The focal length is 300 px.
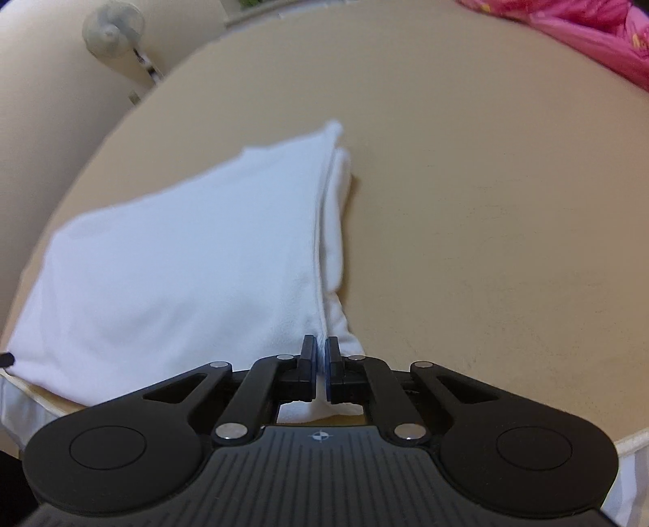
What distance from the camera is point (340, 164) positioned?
8.03 inches

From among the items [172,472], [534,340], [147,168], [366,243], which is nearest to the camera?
[172,472]

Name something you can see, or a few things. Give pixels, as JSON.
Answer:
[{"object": "garment", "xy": [182, 259]}, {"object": "white fan", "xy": [113, 28]}]

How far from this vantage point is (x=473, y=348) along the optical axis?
168 mm

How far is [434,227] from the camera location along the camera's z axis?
8.75 inches

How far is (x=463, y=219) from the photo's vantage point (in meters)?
0.219

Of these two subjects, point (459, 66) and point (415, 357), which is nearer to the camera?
point (415, 357)

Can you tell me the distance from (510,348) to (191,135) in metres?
0.532

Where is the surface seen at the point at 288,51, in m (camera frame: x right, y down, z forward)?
(-0.082, -0.534, 0.597)

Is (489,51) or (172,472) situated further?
(489,51)

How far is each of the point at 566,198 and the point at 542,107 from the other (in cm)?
17.6

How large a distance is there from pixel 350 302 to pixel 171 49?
2.293m

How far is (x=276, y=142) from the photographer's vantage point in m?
0.350

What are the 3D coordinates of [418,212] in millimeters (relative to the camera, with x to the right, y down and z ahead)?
(78, -47, 234)

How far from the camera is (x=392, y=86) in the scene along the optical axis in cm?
36.2

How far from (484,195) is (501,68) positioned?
32.7 centimetres

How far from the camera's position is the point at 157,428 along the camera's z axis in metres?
0.051

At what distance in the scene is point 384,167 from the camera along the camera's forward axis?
0.895 feet
